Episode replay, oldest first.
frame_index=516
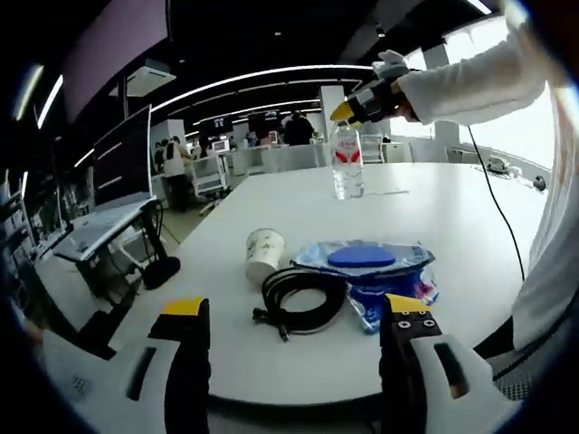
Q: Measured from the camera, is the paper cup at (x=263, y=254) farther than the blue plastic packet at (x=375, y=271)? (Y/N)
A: Y
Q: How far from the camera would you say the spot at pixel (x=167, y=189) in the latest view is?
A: 120.9 inches
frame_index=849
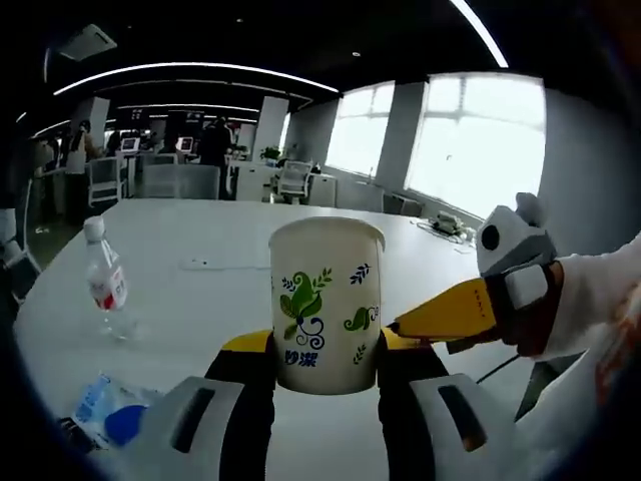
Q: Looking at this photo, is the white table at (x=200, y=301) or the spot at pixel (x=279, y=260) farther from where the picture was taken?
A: the white table at (x=200, y=301)
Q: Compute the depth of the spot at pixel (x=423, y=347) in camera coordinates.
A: 3.1 inches
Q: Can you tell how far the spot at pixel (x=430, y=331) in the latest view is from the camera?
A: 2.9 inches
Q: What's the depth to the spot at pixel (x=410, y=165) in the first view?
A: 41.8 inches
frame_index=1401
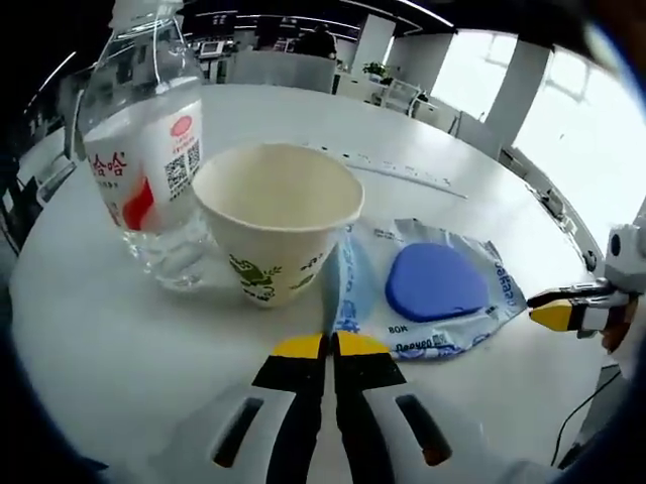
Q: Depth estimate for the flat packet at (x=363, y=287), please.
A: 5.8 inches
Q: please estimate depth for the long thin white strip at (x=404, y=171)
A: 12.2 inches
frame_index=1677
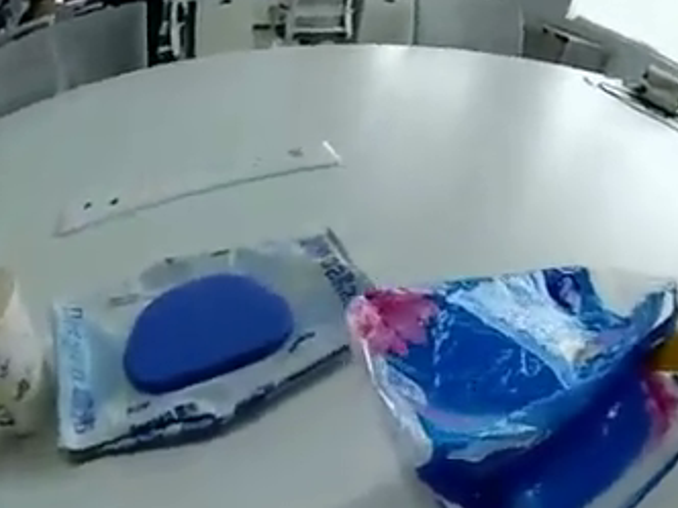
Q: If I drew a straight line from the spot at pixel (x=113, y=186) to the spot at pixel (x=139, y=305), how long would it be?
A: 8.3 inches
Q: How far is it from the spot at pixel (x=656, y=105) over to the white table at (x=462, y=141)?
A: 41.4 inches
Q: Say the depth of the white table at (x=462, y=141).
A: 20.6 inches
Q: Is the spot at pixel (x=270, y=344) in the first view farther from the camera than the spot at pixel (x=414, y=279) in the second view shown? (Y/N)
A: N
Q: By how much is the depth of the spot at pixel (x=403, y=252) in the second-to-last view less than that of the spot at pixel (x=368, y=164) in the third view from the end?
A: 126.8 inches
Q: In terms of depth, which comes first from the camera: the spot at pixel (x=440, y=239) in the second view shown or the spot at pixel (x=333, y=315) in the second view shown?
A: the spot at pixel (x=333, y=315) in the second view shown
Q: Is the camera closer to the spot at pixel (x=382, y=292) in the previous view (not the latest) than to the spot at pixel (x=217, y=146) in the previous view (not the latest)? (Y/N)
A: Y
